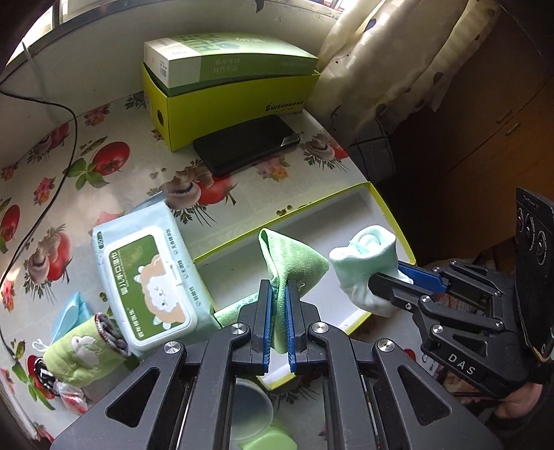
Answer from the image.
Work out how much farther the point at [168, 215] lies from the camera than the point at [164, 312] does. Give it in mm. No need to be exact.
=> It's 38 millimetres deeper.
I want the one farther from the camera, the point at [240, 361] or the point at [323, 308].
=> Probably the point at [323, 308].
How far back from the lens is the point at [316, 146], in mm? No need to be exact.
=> 356 millimetres from the camera.
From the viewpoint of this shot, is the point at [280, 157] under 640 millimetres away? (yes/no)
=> yes
